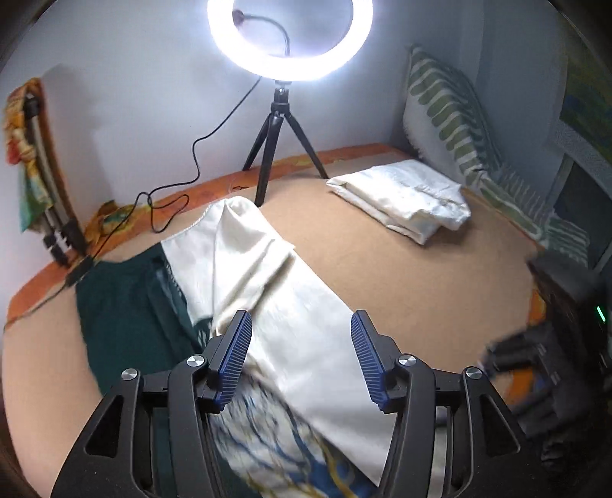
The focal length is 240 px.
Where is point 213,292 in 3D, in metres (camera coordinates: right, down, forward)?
(-0.096, 0.043, 0.237)

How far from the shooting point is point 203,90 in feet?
0.97

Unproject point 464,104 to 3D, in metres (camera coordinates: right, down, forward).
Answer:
(0.523, -0.478, 0.510)

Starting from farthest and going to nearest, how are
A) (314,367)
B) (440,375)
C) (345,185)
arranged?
(345,185), (314,367), (440,375)

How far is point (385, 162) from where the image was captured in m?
0.59

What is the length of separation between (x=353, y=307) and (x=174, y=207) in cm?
34.0

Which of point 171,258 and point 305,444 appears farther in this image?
point 171,258

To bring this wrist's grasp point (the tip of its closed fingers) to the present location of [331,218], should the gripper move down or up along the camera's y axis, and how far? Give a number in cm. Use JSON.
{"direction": "up", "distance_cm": 8.5}

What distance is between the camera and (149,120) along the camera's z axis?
10.68 inches

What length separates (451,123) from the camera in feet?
1.66

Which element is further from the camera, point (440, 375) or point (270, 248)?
point (270, 248)

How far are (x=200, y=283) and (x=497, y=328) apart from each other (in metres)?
0.37

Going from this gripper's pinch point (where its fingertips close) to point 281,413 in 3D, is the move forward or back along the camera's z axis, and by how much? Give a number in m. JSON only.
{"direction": "forward", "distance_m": 0.027}

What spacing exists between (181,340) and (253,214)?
0.624ft

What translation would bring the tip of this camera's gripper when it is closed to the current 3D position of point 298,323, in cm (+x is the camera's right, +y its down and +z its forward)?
(-0.4, 3.3, 8.9)

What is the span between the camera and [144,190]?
338 mm

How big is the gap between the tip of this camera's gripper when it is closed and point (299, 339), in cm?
8.9

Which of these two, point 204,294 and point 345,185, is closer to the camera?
point 204,294

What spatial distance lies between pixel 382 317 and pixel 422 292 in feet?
0.22

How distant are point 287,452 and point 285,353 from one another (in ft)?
0.30

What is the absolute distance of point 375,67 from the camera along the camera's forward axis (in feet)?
1.50

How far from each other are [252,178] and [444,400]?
0.46 metres

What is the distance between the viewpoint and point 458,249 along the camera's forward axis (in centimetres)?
31.5

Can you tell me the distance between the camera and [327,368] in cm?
18.8

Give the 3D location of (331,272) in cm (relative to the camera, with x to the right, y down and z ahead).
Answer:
(3.5, 2.5, 27.9)

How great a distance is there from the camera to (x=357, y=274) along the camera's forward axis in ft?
0.91

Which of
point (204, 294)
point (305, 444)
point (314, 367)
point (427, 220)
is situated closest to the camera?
point (305, 444)
